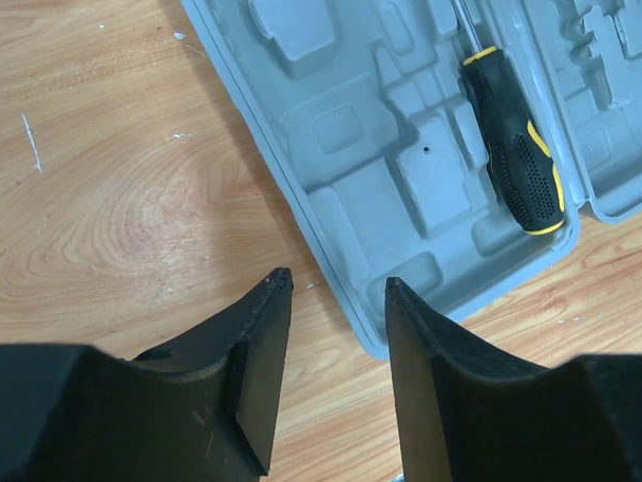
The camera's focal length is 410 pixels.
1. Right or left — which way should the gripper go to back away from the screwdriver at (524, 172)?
left
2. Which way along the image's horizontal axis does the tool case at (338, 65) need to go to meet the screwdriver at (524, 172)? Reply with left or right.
right
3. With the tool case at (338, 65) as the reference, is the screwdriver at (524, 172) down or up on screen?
down
